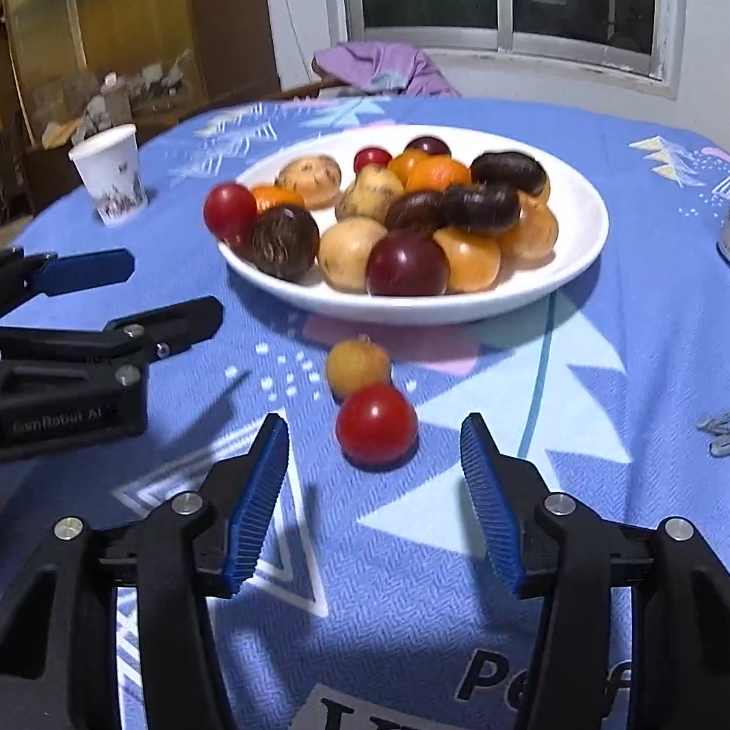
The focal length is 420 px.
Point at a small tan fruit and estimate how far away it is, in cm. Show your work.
Pixel: (358, 364)
Edges: (326, 377), (385, 353)
Apparent span = √((385 − 326)² + (377 − 353)²) = 64 px
True span ≈ 2.7 cm
Distance from the camera = focal length × true span / apparent span = 420 × 2.7 / 64 = 17.7 cm
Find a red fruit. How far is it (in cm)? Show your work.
Pixel: (375, 423)
Edges: (358, 390), (395, 464)
Apparent span = √((395 − 358)² + (464 − 390)²) = 83 px
True span ≈ 3.1 cm
Distance from the camera = focal length × true span / apparent span = 420 × 3.1 / 83 = 15.7 cm
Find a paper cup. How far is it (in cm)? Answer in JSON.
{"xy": [111, 183], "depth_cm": 32.6}
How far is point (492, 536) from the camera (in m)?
0.082
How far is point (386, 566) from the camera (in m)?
0.129
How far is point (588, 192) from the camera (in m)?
0.254
